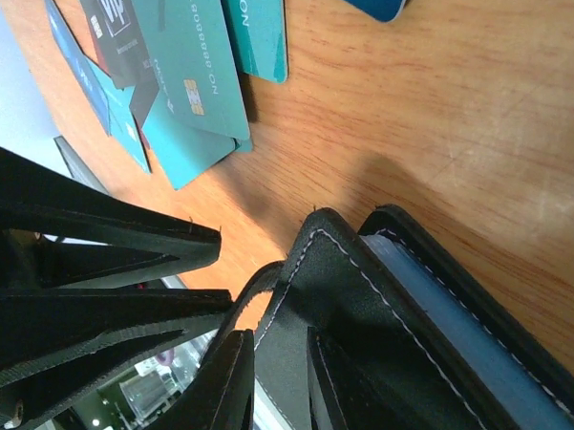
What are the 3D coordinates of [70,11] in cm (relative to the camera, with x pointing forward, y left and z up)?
(20.0, 11.8, 11.1)

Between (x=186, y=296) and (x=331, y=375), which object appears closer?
(x=331, y=375)

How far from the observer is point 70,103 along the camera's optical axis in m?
0.342

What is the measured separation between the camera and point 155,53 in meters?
0.124

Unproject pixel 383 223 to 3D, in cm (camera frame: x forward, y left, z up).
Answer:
(7.8, -2.0, -0.2)

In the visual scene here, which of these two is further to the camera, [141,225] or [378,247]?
[141,225]

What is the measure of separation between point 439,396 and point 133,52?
0.148 metres

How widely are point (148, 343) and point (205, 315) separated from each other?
0.021 meters

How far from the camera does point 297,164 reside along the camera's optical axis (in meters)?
0.097

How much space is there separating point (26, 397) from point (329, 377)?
0.305 feet

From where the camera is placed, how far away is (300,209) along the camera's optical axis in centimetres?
10.6

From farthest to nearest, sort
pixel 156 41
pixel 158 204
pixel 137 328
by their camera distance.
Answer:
1. pixel 158 204
2. pixel 156 41
3. pixel 137 328

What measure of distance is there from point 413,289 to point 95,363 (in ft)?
0.309

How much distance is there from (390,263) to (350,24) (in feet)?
0.141

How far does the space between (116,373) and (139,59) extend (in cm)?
11.0

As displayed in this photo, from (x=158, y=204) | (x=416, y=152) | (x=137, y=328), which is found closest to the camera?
(x=416, y=152)

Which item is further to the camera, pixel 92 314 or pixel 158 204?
pixel 158 204

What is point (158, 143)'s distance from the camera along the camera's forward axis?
173 mm

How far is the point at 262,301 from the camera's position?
167 millimetres

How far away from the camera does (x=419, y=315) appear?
6.4 cm

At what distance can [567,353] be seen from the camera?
6.1 cm

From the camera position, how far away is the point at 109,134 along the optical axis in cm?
26.0

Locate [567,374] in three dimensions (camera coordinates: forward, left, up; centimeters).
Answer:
(6.2, -4.6, -2.6)
